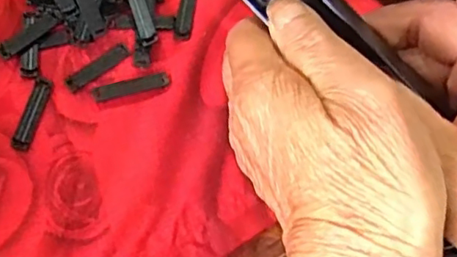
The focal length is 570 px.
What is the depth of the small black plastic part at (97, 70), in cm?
34.9
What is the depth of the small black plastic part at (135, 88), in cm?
34.5
